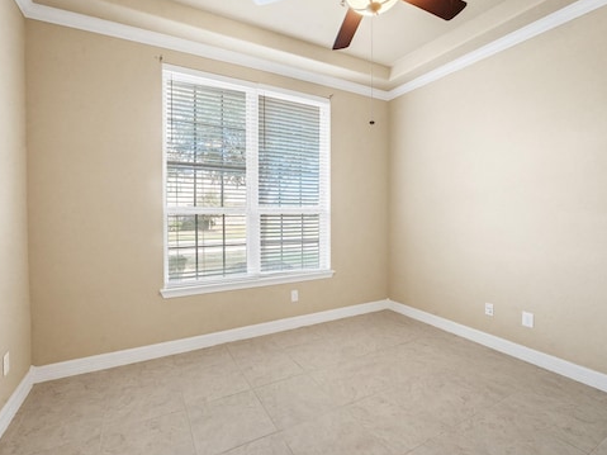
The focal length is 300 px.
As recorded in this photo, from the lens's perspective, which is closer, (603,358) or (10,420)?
(10,420)

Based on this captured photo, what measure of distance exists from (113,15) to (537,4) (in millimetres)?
3282

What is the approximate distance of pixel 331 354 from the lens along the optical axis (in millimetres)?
2846

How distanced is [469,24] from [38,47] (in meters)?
3.60

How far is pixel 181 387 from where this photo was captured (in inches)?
89.9

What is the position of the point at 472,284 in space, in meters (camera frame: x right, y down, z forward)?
(1.70, 0.56, 3.17)

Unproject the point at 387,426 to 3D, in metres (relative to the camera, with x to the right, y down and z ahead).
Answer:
(0.50, 1.20, 1.93)

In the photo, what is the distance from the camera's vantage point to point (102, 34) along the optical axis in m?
2.31

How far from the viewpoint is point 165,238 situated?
2703 mm

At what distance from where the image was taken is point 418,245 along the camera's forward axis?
3.70 m

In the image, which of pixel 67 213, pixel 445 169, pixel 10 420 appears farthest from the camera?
pixel 445 169

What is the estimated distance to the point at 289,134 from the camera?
131 inches

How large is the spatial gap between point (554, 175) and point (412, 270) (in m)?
1.74

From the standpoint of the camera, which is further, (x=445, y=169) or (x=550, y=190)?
(x=445, y=169)

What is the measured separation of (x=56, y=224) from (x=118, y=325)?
950 mm

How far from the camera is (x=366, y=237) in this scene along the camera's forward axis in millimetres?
3926

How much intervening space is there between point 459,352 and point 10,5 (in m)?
4.40

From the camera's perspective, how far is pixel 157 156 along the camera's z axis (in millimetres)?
2599

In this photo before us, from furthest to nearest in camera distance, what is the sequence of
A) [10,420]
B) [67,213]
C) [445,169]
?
[445,169] → [67,213] → [10,420]

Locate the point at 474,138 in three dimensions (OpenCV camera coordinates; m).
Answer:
(1.71, -0.91, 3.05)

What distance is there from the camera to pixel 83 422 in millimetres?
1892

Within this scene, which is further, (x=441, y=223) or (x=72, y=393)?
(x=441, y=223)

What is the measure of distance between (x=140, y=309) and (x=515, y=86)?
3.86 meters
